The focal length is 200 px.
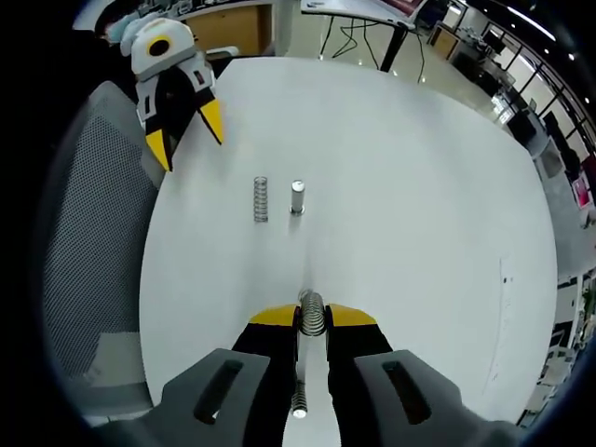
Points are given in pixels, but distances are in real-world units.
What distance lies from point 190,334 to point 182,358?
0.04 m

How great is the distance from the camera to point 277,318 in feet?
0.31

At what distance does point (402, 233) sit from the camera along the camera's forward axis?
224 millimetres

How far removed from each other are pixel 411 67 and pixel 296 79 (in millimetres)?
2691

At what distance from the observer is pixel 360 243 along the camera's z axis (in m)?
0.22

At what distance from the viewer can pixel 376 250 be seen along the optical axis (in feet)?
0.70

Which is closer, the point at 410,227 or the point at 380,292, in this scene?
the point at 380,292

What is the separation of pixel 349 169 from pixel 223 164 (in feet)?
0.55

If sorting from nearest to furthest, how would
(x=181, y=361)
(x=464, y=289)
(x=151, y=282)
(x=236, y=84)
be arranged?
(x=181, y=361) → (x=151, y=282) → (x=464, y=289) → (x=236, y=84)

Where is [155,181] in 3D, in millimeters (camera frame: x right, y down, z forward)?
(-231, -60, 236)

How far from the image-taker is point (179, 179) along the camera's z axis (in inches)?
8.99

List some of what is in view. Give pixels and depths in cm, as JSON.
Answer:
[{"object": "held spring", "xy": [314, 312], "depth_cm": 11.4}]

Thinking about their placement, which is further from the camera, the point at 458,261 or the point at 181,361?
the point at 458,261

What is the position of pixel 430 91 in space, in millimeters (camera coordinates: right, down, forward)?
(327, -337, 356)

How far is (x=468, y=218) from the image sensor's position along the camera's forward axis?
242 millimetres

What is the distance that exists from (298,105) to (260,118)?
6.8 centimetres

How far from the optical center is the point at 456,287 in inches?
8.04

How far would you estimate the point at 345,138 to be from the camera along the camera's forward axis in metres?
0.27
